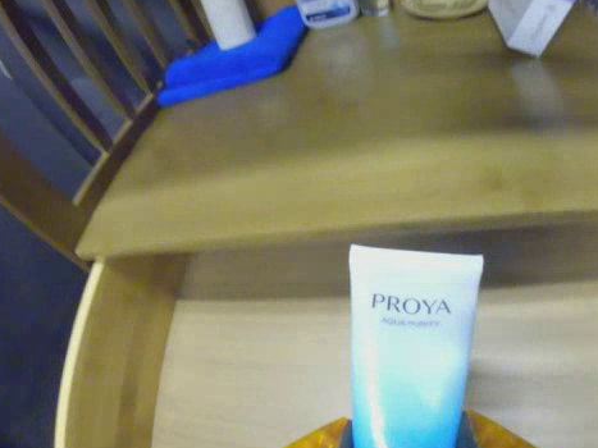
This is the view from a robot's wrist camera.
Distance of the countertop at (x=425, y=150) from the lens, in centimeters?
~23.1 centimeters
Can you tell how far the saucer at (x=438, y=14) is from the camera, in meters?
~0.333 meters
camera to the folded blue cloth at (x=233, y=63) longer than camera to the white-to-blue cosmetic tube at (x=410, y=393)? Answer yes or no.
yes
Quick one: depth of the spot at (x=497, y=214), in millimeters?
~186 millimeters
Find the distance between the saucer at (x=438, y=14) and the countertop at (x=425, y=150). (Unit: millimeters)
~216 millimeters
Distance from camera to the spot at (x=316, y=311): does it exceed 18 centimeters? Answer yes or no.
yes
